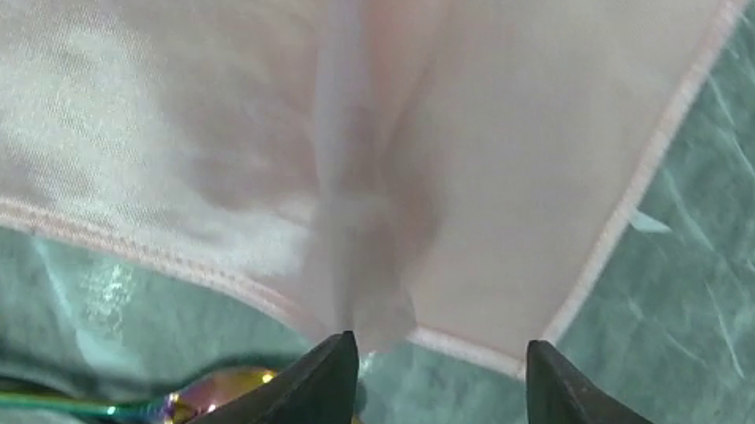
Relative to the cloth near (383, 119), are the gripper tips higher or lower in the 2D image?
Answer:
In the 2D image, the gripper tips appear lower than the cloth near (383, 119).
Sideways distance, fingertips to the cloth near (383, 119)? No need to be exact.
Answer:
Roughly 19 mm left for the cloth.
